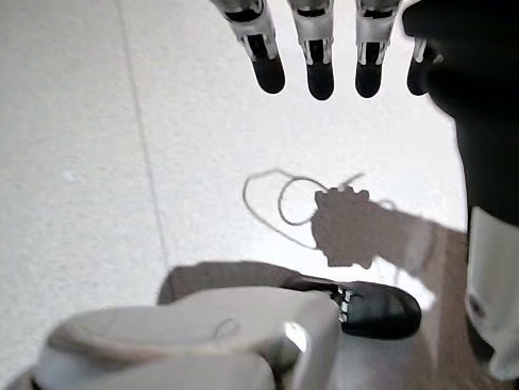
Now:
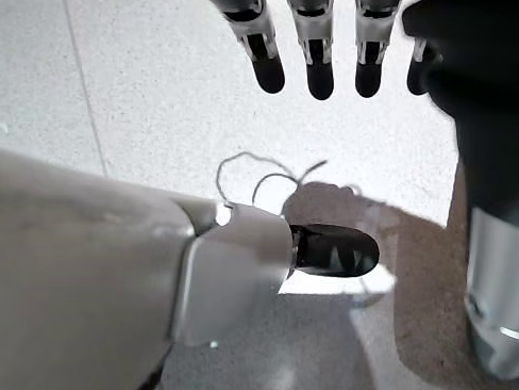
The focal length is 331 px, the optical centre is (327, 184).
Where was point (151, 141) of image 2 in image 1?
[202, 192]
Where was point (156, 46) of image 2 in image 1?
[210, 99]
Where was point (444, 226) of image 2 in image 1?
hidden
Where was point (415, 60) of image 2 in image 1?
on the gripper
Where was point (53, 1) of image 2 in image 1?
[117, 56]
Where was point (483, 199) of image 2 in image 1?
on the gripper
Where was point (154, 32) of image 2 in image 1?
[209, 85]
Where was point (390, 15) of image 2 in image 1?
on the gripper
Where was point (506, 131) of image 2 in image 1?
on the gripper
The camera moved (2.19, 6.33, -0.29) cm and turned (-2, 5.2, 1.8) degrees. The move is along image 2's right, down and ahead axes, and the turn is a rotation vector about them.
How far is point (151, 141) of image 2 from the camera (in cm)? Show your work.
In image 1: (202, 192)
Lens distortion: small
Corrected for the turn = (202, 192) rotated by (2, -5.2, -1.8) degrees = (167, 185)
Shift in y = 185 − 141 = 44 px
Pixels from centre = 185 − 184 = 1 px
Depth = (focal length × move down − pixels from centre × move ahead) ÷ shift = (331 × 6.33 − 1 × (-0.29)) ÷ 44 = (2095.23 − (-0.29)) ÷ 44 = 2095.52 ÷ 44 = 47.6 cm
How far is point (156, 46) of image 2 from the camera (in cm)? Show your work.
In image 1: (210, 99)
Lens distortion: small
Corrected for the turn = (210, 99) rotated by (2, -5.2, -1.8) degrees = (171, 87)
Shift in y = 87 − 46 = 41 px
Pixels from centre = 87 − 184 = -97 px
Depth = (focal length × move down − pixels from centre × move ahead) ÷ shift = (331 × 6.33 − (-97) × (-0.29)) ÷ 41 = (2095.23 − 28.13) ÷ 41 = 2067.1 ÷ 41 = 50.4 cm
